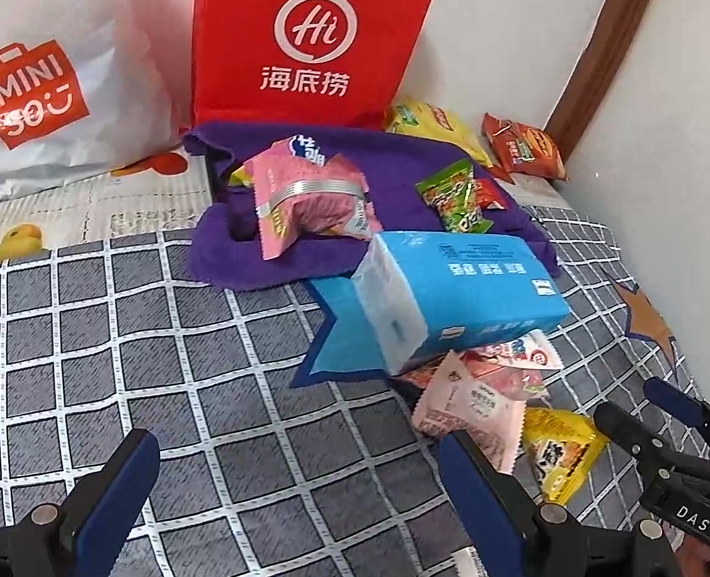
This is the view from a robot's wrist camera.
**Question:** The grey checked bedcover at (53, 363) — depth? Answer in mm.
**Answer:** Roughly 184 millimetres from the viewpoint.

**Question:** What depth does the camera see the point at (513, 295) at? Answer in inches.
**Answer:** Close to 10.5 inches.

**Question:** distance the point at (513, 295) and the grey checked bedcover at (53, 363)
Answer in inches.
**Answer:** About 12.4 inches apart.

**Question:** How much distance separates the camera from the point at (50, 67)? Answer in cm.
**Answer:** It's 20.6 centimetres away.

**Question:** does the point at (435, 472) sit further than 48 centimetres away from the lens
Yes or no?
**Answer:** No

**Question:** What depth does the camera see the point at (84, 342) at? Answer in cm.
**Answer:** About 20.0 centimetres.

